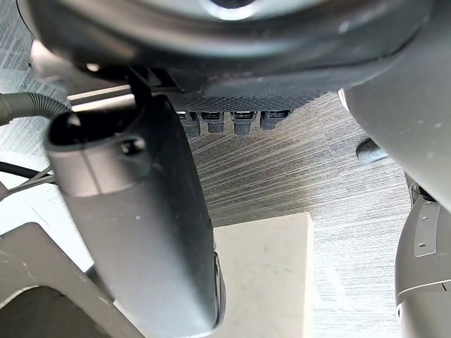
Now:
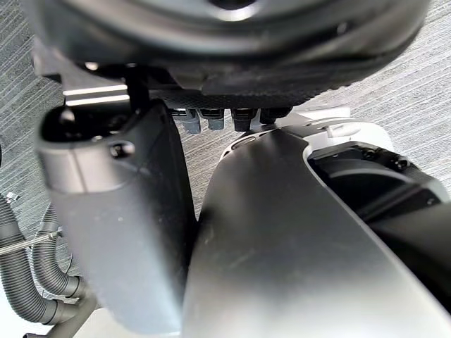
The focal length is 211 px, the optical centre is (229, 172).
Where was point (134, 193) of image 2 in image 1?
moved
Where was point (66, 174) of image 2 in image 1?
moved
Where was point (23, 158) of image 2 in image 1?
hidden
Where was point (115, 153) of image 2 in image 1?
moved
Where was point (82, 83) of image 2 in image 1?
moved
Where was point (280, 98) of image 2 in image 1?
on the gripper
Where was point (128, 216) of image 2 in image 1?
moved
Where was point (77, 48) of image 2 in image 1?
on the gripper
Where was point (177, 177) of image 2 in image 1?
on the gripper
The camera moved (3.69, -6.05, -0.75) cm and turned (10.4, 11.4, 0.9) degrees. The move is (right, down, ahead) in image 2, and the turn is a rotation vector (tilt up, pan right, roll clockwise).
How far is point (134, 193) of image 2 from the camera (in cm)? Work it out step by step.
In image 1: it moved, so can't triangulate
Depth ≈ 4.7 cm
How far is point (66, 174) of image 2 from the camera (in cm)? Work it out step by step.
In image 1: it moved, so can't triangulate
Depth ≈ 4.2 cm
